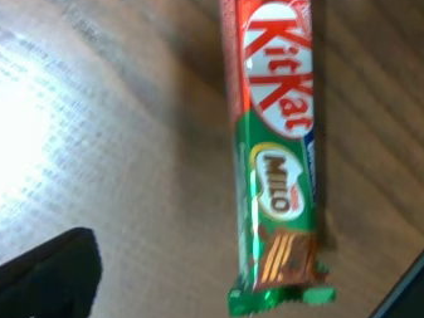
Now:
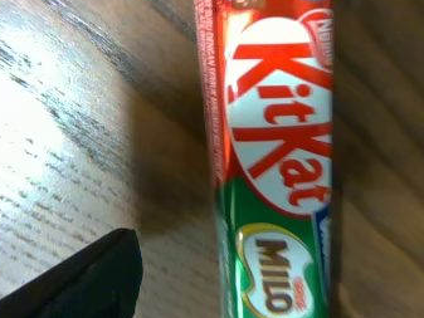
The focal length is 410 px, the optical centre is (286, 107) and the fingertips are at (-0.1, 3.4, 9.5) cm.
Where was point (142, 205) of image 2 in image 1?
[178, 141]
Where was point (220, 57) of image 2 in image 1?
[239, 30]
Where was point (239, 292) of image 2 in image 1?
[253, 195]
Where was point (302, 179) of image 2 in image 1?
[294, 112]
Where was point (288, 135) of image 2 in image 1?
[284, 81]
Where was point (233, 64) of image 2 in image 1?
[248, 34]
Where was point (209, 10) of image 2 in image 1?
[231, 0]
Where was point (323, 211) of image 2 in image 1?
[309, 135]
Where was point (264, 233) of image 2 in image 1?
[269, 150]
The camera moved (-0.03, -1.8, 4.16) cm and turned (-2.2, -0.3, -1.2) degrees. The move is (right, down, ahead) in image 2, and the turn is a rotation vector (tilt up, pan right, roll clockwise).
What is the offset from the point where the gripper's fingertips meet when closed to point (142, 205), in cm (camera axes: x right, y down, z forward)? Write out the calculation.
In image 1: (178, 141)
Lens distortion: small
Corrected for the turn = (178, 141) rotated by (2.2, 0.3, 1.2) degrees = (180, 123)
Parallax in y = 123 - 205 = -82 px
Pixels from centre = 123 - 107 = 16 px
Depth = (focal length · move down - pixels from centre · move ahead) / parallax = (410 · (-1.8) - 16 · 4.16) / (-82) = (-738 - 66.56) / (-82) = -804.56 / (-82) = 9.8 cm
Right of the camera = (x - centre x) · depth / focal length = (142 - 286) · 9.8 / 410 = -3.4 cm
Down from the camera = (y - centre y) · depth / focal length = (205 - 107) · 9.8 / 410 = 2.3 cm
Offset = (right, down, depth) - fingertips = (-3.4, 2.3, 9.8) - (-0.1, 3.4, 9.5) = (-3.3, -1.1, 0.3) cm
If I closed now, would that point be between the fingertips? maybe
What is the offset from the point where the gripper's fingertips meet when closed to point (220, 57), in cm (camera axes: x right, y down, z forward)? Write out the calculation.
In image 1: (239, 30)
Lens distortion: small
Corrected for the turn = (239, 30) rotated by (2.2, 0.3, 1.2) degrees = (243, 13)
Parallax in y = 13 - 57 = -44 px
Pixels from centre = 13 - 107 = -94 px
Depth = (focal length · move down - pixels from centre · move ahead) / parallax = (410 · (-1.8) - (-94) · 4.16) / (-44) = (-738 - (-391.04)) / (-44) = -346.96 / (-44) = 7.9 cm
Right of the camera = (x - centre x) · depth / focal length = (220 - 286) · 7.9 / 410 = -1.3 cm
Down from the camera = (y - centre y) · depth / focal length = (57 - 107) · 7.9 / 410 = -1.0 cm
Offset = (right, down, depth) - fingertips = (-1.3, -1.0, 7.9) - (-0.1, 3.4, 9.5) = (-1.2, -4.4, -1.6) cm
If I closed now, would that point be between the fingertips? no
